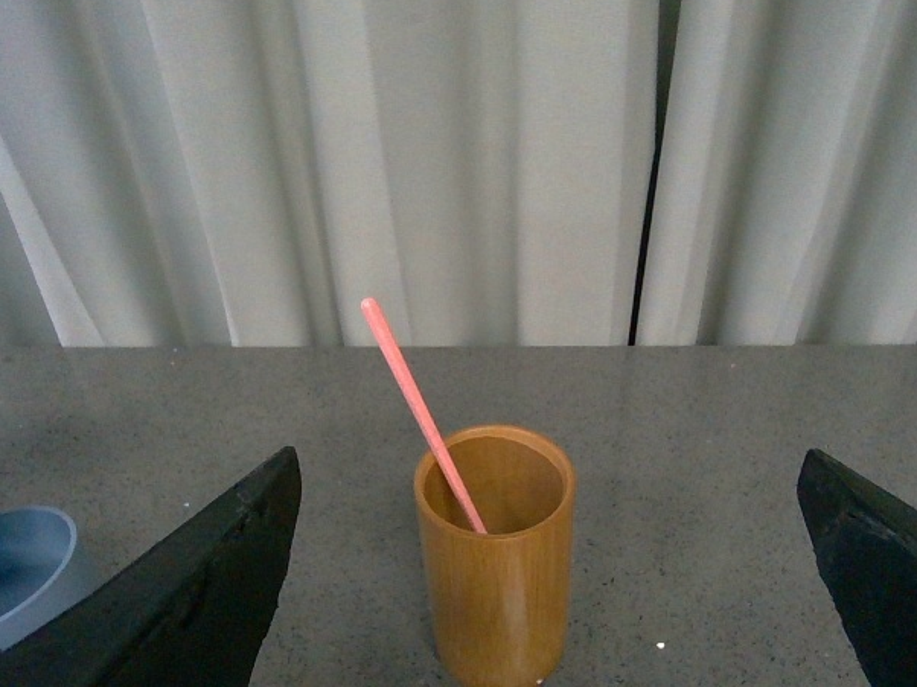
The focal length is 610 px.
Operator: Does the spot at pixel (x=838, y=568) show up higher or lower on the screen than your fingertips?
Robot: In the frame, the spot at pixel (x=838, y=568) appears lower than the fingertips.
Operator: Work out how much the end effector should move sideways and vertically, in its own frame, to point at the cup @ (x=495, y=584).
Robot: Shift 0.2in to the left and 7.2in down.
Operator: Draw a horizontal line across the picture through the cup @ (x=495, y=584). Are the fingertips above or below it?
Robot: The fingertips appear above the cup @ (x=495, y=584) in the picture.
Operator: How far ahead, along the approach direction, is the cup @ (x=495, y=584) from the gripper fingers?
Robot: About 4.5in along the axis.
